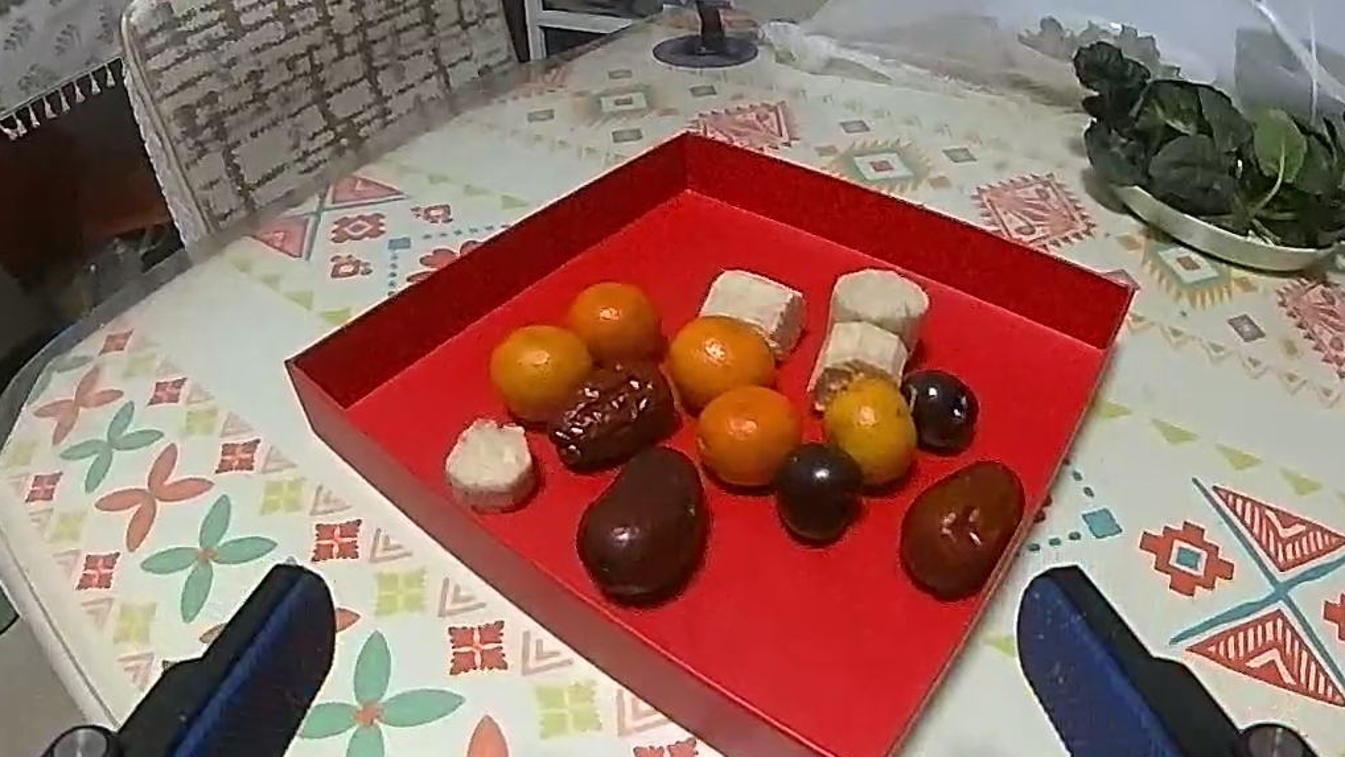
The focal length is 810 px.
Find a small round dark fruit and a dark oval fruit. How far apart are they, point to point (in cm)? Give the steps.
Small round dark fruit: at (819, 485), depth ≈ 23.2 cm
Dark oval fruit: at (959, 526), depth ≈ 21.2 cm
Difference in the image plane ≈ 3.8 cm
Depth difference = 23.2 − 21.2 = 2.0 cm
Total distance = √(difference in the image plane² + depth difference²) = √(3.8² + 2.0²) = 4.3 cm
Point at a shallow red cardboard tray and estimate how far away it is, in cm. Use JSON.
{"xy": [798, 658], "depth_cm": 21.0}
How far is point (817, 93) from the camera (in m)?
0.54
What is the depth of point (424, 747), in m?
0.19
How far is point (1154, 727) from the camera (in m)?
0.07
